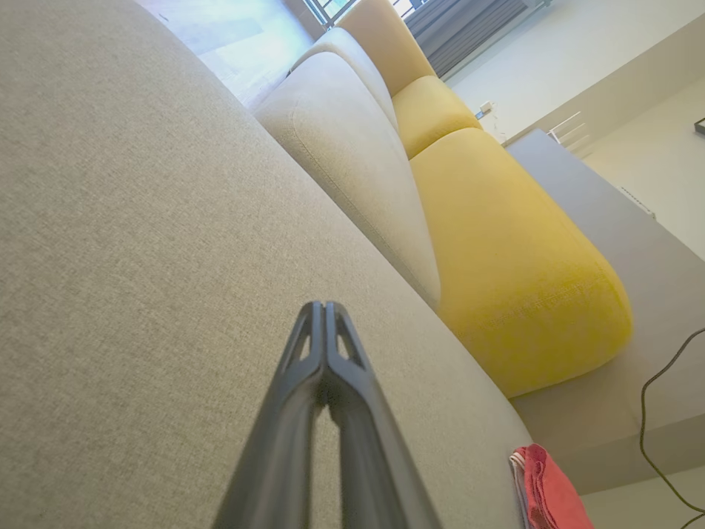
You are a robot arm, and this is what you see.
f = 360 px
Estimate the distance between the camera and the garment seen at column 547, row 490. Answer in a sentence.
Looking through the camera, the garment seen at column 547, row 490 is about 436 millimetres away.

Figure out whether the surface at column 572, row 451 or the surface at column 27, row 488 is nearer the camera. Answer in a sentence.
Checking the surface at column 27, row 488 against the surface at column 572, row 451, the one with less depth is the surface at column 27, row 488.

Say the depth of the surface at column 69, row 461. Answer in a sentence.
Relative to the camera, the surface at column 69, row 461 sits at a depth of 123 millimetres.

